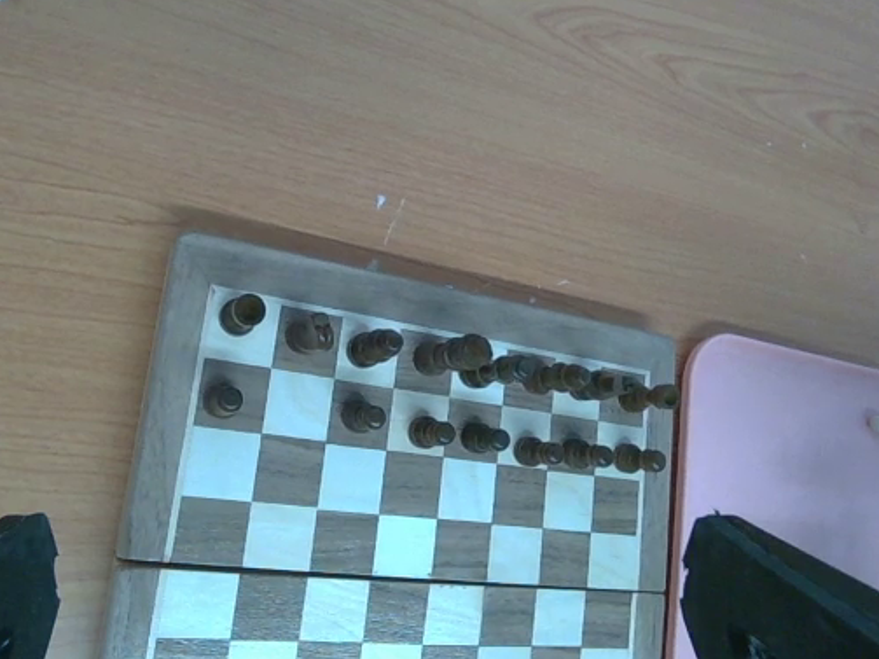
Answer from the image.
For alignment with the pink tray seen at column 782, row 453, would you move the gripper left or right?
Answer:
right
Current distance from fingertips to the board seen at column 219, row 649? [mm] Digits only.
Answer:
231
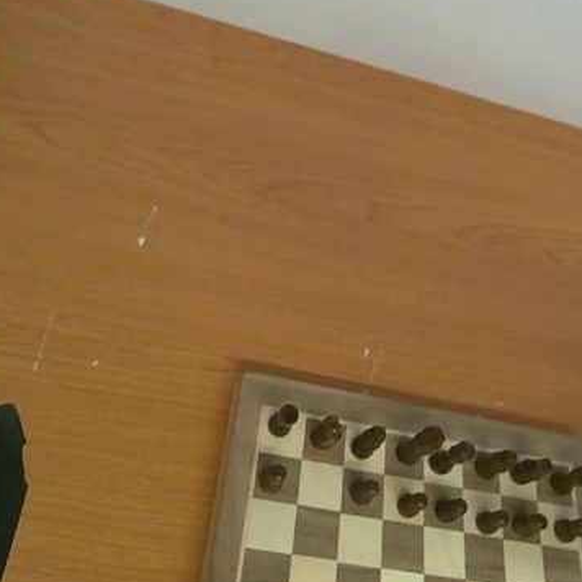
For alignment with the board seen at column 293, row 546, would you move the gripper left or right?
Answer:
left
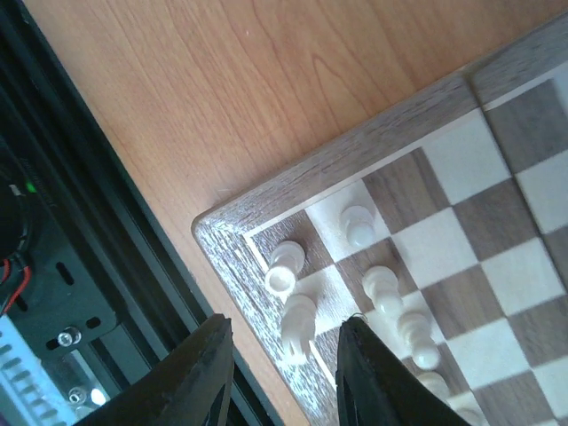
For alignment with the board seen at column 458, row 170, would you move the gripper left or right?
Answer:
right
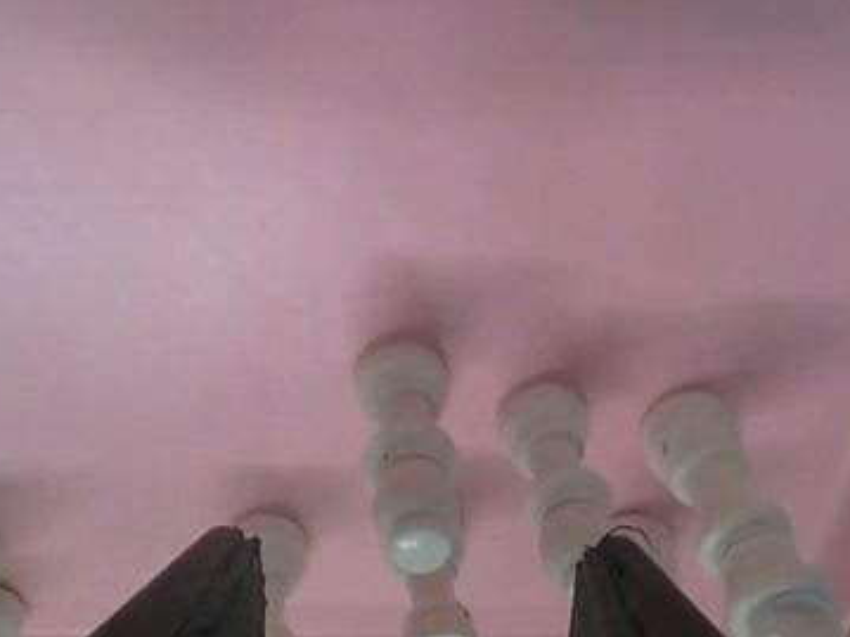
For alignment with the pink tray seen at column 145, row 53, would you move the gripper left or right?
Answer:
left
